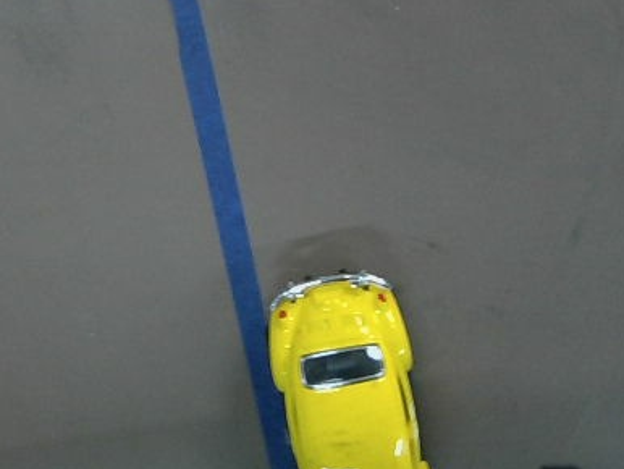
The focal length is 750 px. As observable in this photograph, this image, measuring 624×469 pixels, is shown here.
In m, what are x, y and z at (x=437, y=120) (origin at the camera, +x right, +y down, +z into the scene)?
(0.041, -0.038, 0.253)

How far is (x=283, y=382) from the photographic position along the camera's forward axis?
0.25 m

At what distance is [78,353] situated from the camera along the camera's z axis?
271 millimetres

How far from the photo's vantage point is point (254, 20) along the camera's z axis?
9.53 inches

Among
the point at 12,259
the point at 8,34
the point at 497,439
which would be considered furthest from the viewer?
the point at 497,439

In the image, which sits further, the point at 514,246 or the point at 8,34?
the point at 514,246

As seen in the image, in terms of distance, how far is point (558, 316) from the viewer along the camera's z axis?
0.27 metres

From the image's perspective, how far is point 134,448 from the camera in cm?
28.2

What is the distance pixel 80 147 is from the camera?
25.1cm

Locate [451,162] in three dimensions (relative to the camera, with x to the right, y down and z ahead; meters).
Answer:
(0.047, -0.024, 0.257)

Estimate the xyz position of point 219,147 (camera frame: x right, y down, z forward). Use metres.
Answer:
(-0.032, -0.029, 0.253)

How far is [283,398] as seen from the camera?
0.916 ft

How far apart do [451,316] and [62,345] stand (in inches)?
5.56

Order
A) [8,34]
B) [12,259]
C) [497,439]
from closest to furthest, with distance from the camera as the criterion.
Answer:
[8,34] → [12,259] → [497,439]

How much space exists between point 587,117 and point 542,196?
2.9cm

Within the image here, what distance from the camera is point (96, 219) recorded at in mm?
258

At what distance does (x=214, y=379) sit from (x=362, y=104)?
113mm

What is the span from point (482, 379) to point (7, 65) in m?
0.20

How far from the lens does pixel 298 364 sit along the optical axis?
241mm

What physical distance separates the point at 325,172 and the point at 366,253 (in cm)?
3.2

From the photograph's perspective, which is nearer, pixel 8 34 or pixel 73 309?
pixel 8 34

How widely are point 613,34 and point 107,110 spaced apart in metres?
0.17

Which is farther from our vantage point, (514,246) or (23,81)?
(514,246)
